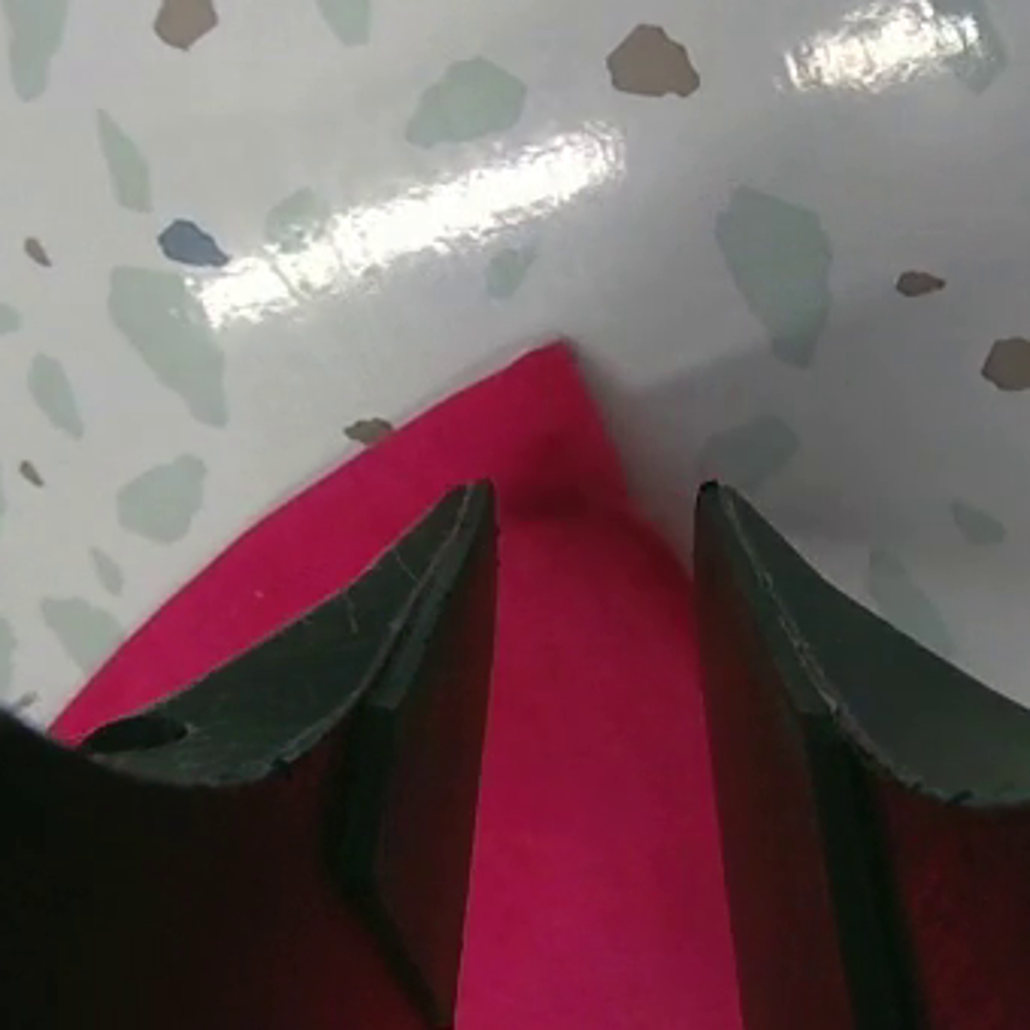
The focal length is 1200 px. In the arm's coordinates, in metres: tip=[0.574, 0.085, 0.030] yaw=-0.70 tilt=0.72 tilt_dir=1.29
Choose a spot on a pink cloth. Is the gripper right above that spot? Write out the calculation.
Pink cloth: pixel (595, 943)
Going straight down, the gripper lands at: (616, 490)
Gap right in the picture ≈ -0.004 m
Gap up in the picture ≈ -0.074 m
Picture right, in the arm's axes = (cos(yaw), sin(yaw)) = (cos(-0.70), sin(-0.70)) = (0.765, -0.644)
Picture up, in the arm's axes = (-sin(yaw), cos(yaw)) = (0.644, 0.765)
Move = gap right × picture right + gap up × picture up = -0.004 × (0.765, -0.644) + (-0.074) × (0.644, 0.765) = (-0.051, -0.054) m
Target = tip + move = (0.574, 0.085) + (-0.051, -0.054) = (0.523, 0.031) m
Length of the move = √((-0.051)² + (-0.054)²) = 0.074 m
Lined up (within 0.02 m)? 0.074 ≥ 0.02, so no
